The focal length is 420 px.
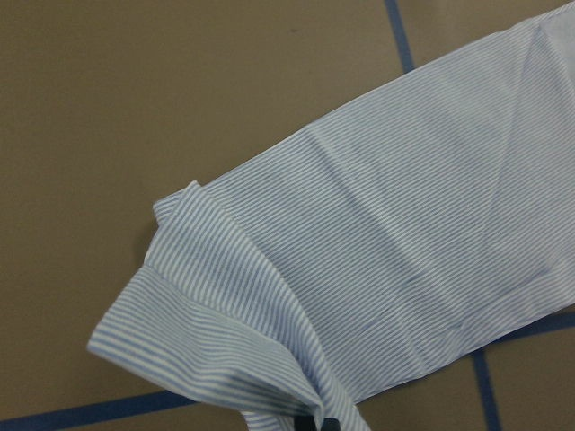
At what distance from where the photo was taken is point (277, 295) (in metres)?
0.189

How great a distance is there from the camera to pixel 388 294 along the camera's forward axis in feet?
0.778

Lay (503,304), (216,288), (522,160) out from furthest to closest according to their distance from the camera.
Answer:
(522,160)
(503,304)
(216,288)

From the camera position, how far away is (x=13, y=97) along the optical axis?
247 millimetres

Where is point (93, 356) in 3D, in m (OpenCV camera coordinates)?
(-0.097, 0.069, 0.208)

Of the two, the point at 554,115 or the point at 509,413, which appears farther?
the point at 554,115

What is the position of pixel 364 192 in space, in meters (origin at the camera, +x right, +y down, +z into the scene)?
(0.046, -0.015, 0.249)

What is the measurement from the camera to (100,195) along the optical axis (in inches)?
9.33

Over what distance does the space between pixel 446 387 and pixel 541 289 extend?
0.286 feet

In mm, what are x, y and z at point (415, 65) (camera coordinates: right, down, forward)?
(89, -107, 291)

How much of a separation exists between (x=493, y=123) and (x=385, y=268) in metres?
0.131

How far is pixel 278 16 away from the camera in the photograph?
294 mm

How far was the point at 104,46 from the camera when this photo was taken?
267 mm

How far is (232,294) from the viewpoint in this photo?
7.57 inches

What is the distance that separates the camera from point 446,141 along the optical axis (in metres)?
0.273

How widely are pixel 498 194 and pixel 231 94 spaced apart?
18.3cm

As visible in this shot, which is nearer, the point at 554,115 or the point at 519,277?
the point at 519,277

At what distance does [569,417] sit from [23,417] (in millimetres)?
294

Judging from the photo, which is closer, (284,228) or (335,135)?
(284,228)

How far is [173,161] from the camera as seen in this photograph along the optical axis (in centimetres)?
25.1

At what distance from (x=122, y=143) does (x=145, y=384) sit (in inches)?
5.40

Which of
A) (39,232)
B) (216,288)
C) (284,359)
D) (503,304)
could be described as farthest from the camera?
(503,304)

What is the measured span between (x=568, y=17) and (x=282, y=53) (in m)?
0.227
